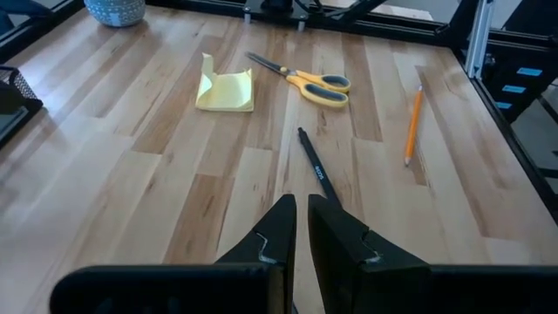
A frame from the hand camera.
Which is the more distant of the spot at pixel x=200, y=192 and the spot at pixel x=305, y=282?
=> The spot at pixel x=200, y=192.
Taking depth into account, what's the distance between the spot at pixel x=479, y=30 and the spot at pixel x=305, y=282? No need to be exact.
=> Roughly 55 centimeters.
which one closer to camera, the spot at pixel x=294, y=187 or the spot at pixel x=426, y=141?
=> The spot at pixel x=294, y=187.
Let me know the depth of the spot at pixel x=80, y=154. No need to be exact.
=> Roughly 32 centimeters.
